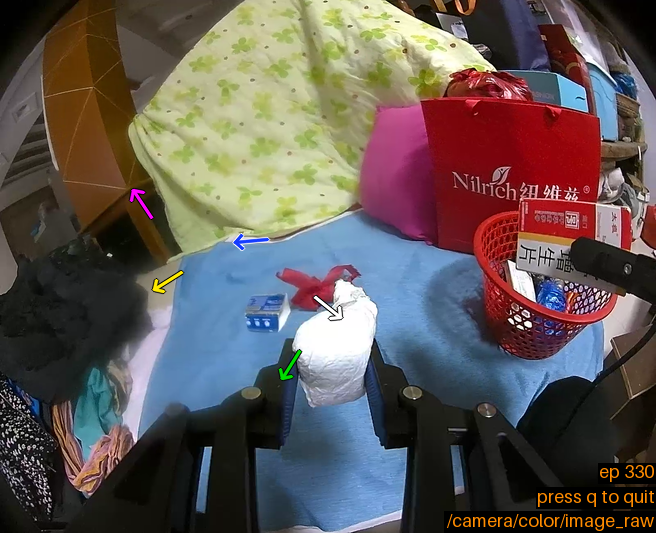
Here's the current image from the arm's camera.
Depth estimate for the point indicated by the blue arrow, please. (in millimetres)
Roughly 792 mm.
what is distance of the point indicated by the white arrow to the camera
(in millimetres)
Roughly 110 mm.
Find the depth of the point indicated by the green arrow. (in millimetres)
Roughly 89 mm.
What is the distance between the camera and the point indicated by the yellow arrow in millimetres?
Roughly 776 mm.
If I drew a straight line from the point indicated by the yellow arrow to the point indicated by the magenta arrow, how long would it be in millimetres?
Roughly 450 mm.
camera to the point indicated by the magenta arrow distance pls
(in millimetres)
Roughly 775 mm.
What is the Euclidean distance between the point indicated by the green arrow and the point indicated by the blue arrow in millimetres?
Roughly 776 mm.
